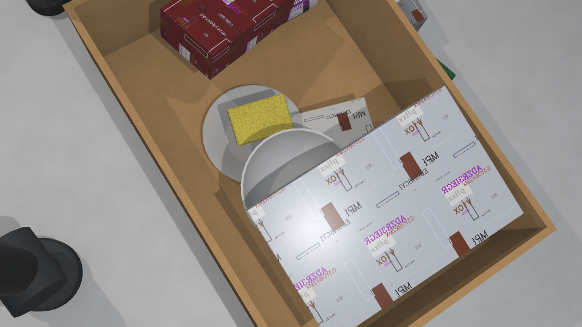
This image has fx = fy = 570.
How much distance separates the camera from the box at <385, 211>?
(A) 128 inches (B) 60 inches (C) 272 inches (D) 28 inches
D
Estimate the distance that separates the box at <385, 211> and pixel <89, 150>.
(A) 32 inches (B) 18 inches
B
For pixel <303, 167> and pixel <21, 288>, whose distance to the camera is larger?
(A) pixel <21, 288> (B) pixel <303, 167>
B
